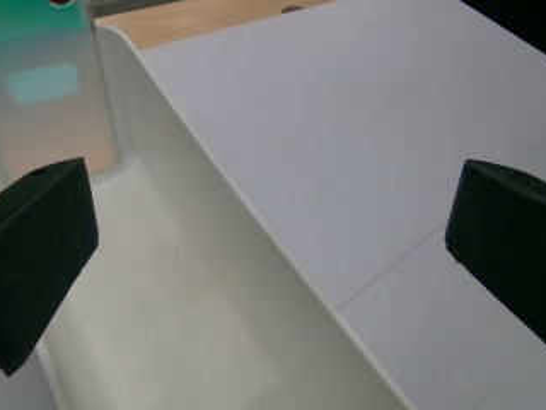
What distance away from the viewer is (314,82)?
0.384m

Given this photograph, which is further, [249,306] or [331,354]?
[249,306]

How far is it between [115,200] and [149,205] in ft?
0.078

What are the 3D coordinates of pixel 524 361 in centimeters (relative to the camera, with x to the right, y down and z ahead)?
(16.8, 10.5, 25.8)

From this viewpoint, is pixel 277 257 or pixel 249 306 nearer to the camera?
pixel 277 257

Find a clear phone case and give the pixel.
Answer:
[34, 94]

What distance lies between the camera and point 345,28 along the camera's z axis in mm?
461

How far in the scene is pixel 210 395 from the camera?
0.656ft

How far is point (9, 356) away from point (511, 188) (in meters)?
0.097

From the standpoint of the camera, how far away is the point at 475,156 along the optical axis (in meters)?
0.371

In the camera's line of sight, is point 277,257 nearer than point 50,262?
No

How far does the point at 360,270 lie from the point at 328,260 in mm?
24

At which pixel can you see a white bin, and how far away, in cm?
(261, 257), 17.3 cm

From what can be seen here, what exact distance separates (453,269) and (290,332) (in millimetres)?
168

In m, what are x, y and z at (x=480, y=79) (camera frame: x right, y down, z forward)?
(0.246, -0.150, 0.457)

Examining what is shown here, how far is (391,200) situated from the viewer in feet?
1.033

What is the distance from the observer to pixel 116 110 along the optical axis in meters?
0.252

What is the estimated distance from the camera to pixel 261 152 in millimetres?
313

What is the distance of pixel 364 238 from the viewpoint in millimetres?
286
